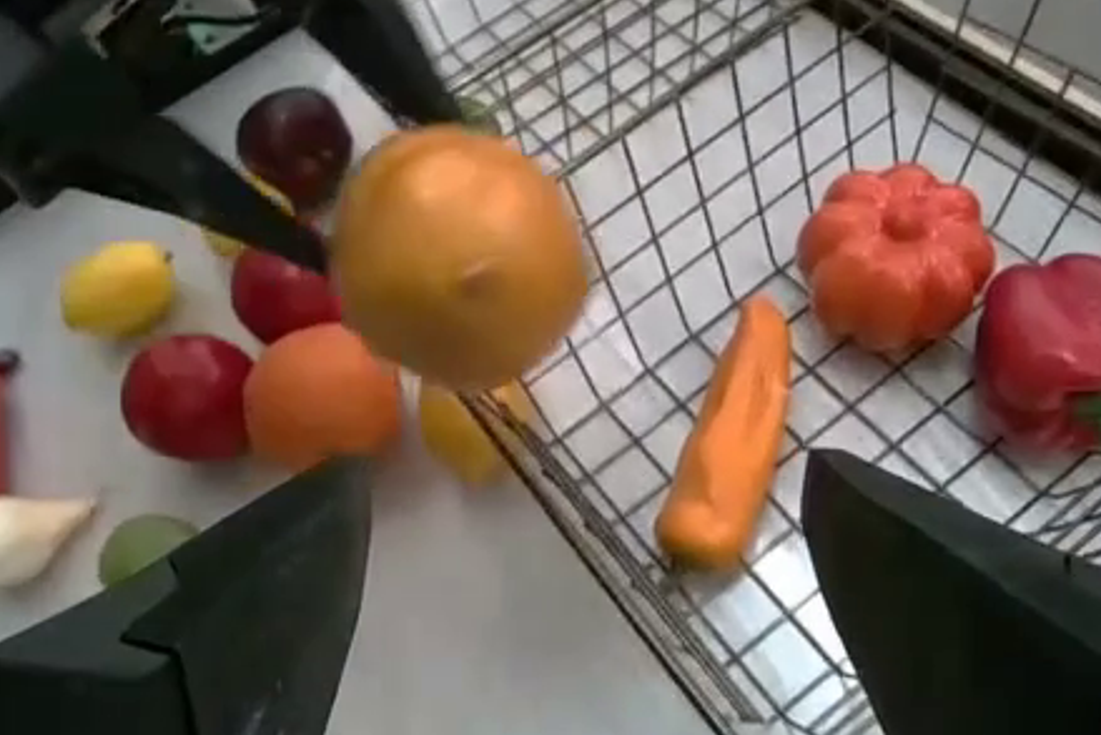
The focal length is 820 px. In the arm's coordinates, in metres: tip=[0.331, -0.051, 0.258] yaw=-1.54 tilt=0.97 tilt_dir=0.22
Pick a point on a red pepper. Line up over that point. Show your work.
Red pepper: pixel (1092, 347)
Where the gripper would land: (686, 683)
Gap right in the image ~ 0.157 m
Gap up in the image ~ 0.120 m
Image right, in the arm's axes = (cos(yaw), sin(yaw)) = (cos(-1.54), sin(-1.54)) = (0.031, -1.000)
Image up, in the arm's axes = (-sin(yaw), cos(yaw)) = (1.000, 0.031)
Move = gap right * image right + gap up * image up = 0.157 * (0.031, -1.000) + 0.120 * (1.000, 0.031) = (0.125, -0.153) m
Target = tip + move = (0.331, -0.051) + (0.125, -0.153) = (0.456, -0.204) m
Distance to move = sqrt(0.125**2 + (-0.153)**2) = 0.198 m
Already lined up (within 0.02 m)? 0.198 >= 0.02, so no
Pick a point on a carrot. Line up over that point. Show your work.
Carrot: pixel (728, 432)
Where the gripper would land: (686, 683)
Gap right in the image ~ 0.023 m
Gap up in the image ~ 0.113 m
Image right, in the arm's axes = (cos(yaw), sin(yaw)) = (cos(-1.54), sin(-1.54)) = (0.031, -1.000)
Image up, in the arm's axes = (-sin(yaw), cos(yaw)) = (1.000, 0.031)
Move = gap right * image right + gap up * image up = 0.023 * (0.031, -1.000) + 0.113 * (1.000, 0.031) = (0.114, -0.019) m
Target = tip + move = (0.331, -0.051) + (0.114, -0.019) = (0.445, -0.070) m
Distance to move = sqrt(0.114**2 + (-0.019)**2) = 0.116 m
Already lined up (within 0.02 m)? 0.116 >= 0.02, so no
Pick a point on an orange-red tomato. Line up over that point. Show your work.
Orange-red tomato: pixel (894, 254)
Where the gripper would land: (686, 683)
Gap right in the image ~ 0.100 m
Gap up in the image ~ 0.176 m
Image right, in the arm's axes = (cos(yaw), sin(yaw)) = (cos(-1.54), sin(-1.54)) = (0.031, -1.000)
Image up, in the arm's axes = (-sin(yaw), cos(yaw)) = (1.000, 0.031)
Move = gap right * image right + gap up * image up = 0.100 * (0.031, -1.000) + 0.176 * (1.000, 0.031) = (0.179, -0.095) m
Target = tip + move = (0.331, -0.051) + (0.179, -0.095) = (0.510, -0.146) m
Distance to move = sqrt(0.179**2 + (-0.095)**2) = 0.203 m
Already lined up (within 0.02 m)? 0.203 >= 0.02, so no
